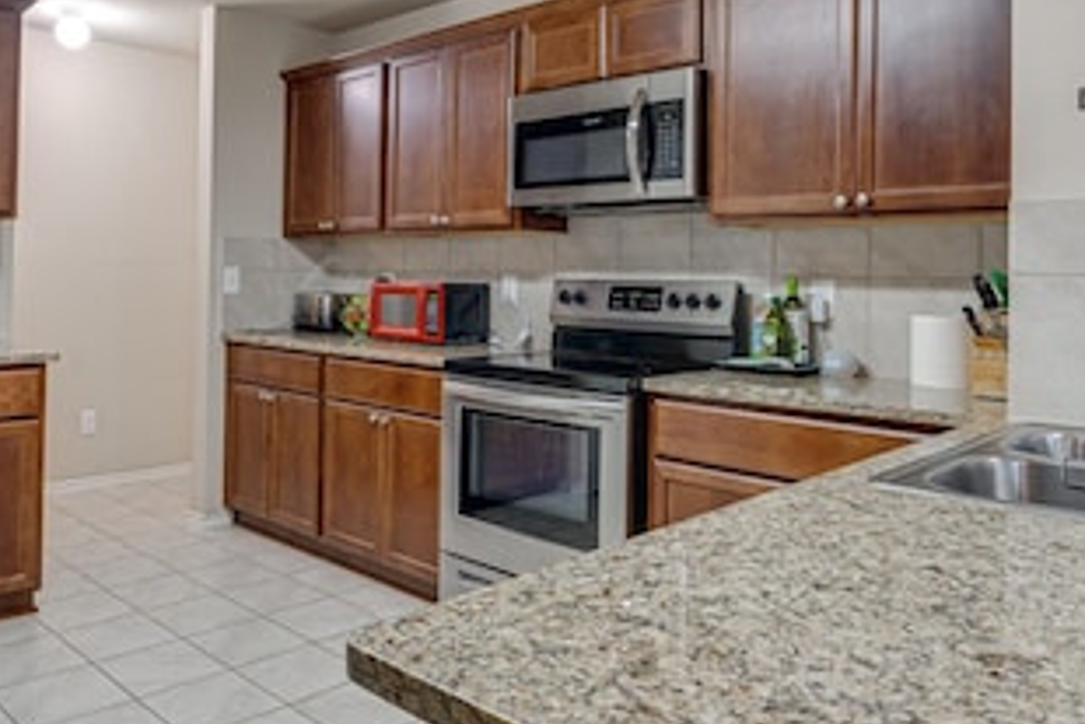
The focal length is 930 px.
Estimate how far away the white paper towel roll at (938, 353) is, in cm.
254.9
